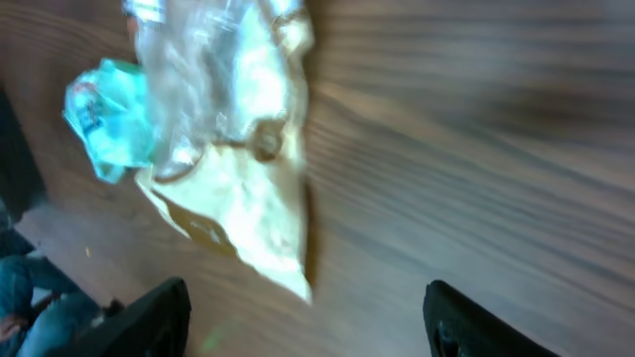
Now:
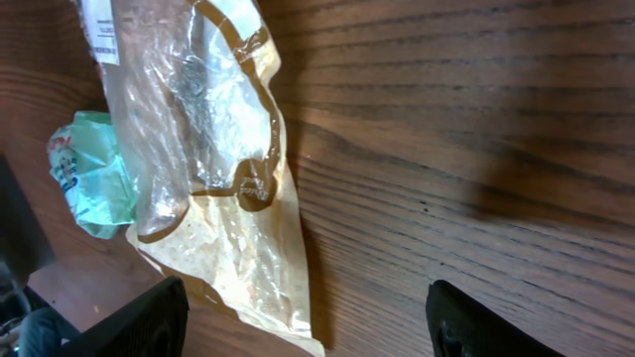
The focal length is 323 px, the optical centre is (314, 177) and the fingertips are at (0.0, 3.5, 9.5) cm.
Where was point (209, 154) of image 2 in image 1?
[231, 110]
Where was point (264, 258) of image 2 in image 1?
[269, 204]
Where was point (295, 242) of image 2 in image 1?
[297, 194]
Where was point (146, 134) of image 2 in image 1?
[176, 87]
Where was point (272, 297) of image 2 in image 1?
[272, 239]
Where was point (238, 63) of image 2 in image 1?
[270, 35]
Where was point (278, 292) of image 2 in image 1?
[278, 233]
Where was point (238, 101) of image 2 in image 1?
[264, 67]
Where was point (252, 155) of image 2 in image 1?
[271, 116]
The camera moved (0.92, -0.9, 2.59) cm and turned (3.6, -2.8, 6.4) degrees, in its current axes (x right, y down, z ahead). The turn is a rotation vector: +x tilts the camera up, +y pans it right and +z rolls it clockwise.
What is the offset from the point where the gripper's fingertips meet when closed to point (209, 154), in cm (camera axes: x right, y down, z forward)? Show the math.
In image 1: (231, 110)
Lens distortion: small
Corrected for the turn = (231, 110) rotated by (-3.6, 2.8, -6.4) degrees = (243, 140)
Disparity in x = 243 - 209 = 34 px
Pixels from centre = 243 - 314 = -71 px
Depth = (focal length × move right - pixels from centre × move ahead) / disparity = (323 × 0.92 - (-71) × 2.59) / 34 = (297.16 - (-183.89)) / 34 = 481.05 / 34 = 14.1 cm
Right of the camera = (x - centre x) × depth / focal length = (209 - 314) × 14.1 / 323 = -4.6 cm
Down from the camera = (y - centre y) × depth / focal length = (154 - 177) × 14.1 / 323 = -1.0 cm
Offset = (right, down, depth) - fingertips = (-4.6, -1.0, 14.1) - (0.0, 3.5, 9.5) = (-4.6, -4.5, 4.6) cm
Between the fingers? no
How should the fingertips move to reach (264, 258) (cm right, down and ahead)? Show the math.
In image 1: (269, 204)
Lens distortion: small
Corrected for the turn = (269, 204) rotated by (-3.6, 2.8, -6.4) degrees = (289, 228)
Disparity in y = 228 - 258 = -30 px
Pixels from centre = 228 - 177 = 51 px
Depth = (focal length × move down - pixels from centre × move ahead) / disparity = (323 × (-0.9) - 51 × 2.59) / (-30) = (-290.7 - 132.09) / (-30) = -422.79 / (-30) = 14.1 cm
Right of the camera = (x - centre x) × depth / focal length = (264 - 314) × 14.1 / 323 = -2.2 cm
Down from the camera = (y - centre y) × depth / focal length = (258 - 177) × 14.1 / 323 = 3.5 cm
Offset = (right, down, depth) - fingertips = (-2.2, 3.5, 14.1) - (0.0, 3.5, 9.5) = (-2.2, 0.0, 4.6) cm
Between the fingers? no
